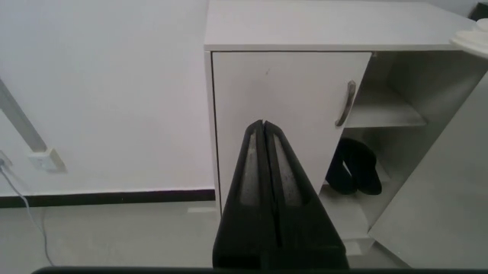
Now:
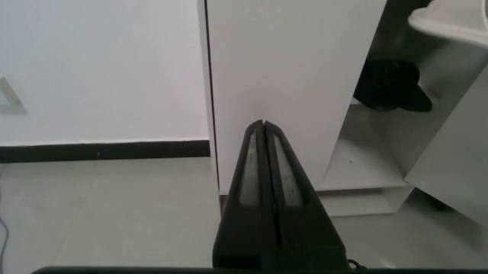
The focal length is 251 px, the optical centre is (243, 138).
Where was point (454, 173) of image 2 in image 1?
[399, 235]
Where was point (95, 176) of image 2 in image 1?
[121, 217]
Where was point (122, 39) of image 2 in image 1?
[148, 125]
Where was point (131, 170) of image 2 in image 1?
[150, 212]
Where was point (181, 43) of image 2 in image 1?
[194, 127]
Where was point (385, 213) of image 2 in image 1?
[354, 252]
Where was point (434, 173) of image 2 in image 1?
[386, 232]
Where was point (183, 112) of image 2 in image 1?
[193, 170]
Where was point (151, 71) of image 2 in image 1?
[169, 144]
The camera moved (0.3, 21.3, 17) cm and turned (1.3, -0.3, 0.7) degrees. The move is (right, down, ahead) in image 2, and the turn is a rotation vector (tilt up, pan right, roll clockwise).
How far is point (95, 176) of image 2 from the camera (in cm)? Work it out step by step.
In image 1: (121, 217)
Lens distortion: small
Without the rotation = (121, 217) rotated by (-1.3, 0.3, -0.7) degrees = (123, 225)
Disparity in y = 225 - 176 = 49 px
Pixels from centre = 225 - 138 = 87 px
Depth = (focal length * move down - pixels from centre * move ahead) / disparity = (251 * 21.3 - 87 * 17) / 49 = (5346.3 - 1479) / 49 = 3867.3 / 49 = 78.9 cm
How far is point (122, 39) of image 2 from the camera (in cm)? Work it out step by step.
In image 1: (148, 125)
Lens distortion: small
Without the rotation = (148, 125) rotated by (-1.3, 0.3, -0.7) degrees = (149, 132)
Disparity in y = 132 - 39 = 93 px
Pixels from centre = 132 - 138 = -6 px
Depth = (focal length * move down - pixels from centre * move ahead) / disparity = (251 * 21.3 - (-6) * 17) / 93 = (5346.3 - (-102)) / 93 = 5448.3 / 93 = 58.6 cm
